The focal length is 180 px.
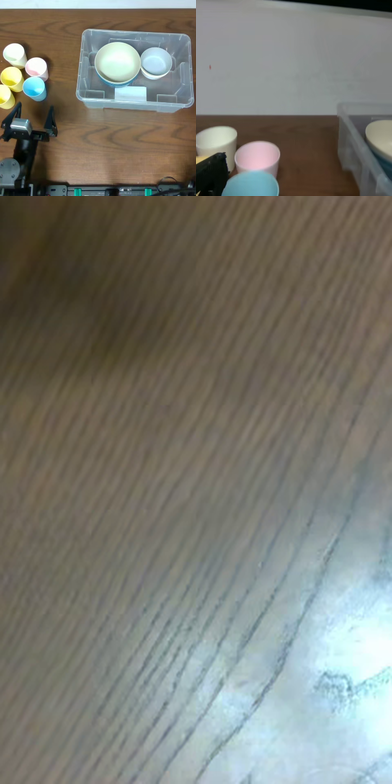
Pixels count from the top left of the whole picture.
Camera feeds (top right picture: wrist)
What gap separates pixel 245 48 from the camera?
0.563 meters

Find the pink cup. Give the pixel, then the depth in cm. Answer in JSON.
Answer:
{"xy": [258, 157], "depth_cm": 35.4}

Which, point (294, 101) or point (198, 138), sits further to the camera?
point (294, 101)

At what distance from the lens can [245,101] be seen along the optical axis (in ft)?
2.045

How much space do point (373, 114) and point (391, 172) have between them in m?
0.362

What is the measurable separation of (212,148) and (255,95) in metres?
0.306

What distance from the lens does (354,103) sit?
0.416 m

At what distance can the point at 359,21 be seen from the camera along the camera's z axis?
1.797ft

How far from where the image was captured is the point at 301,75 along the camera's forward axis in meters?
0.600

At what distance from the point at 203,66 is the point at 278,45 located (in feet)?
0.809

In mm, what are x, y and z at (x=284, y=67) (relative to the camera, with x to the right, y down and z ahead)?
(-30, -100, 589)

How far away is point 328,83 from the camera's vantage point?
61.4 cm

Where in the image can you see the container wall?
(351, 141)

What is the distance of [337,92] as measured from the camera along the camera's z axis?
24.71 inches

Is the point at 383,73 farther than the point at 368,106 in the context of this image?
Yes

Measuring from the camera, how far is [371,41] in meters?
0.571

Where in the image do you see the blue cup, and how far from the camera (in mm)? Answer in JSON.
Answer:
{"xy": [250, 185], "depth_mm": 280}

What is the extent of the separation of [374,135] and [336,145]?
11.5 cm

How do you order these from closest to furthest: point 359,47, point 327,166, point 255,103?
point 327,166 → point 359,47 → point 255,103

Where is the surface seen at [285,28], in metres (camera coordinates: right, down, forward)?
(-0.025, -0.214, 0.548)
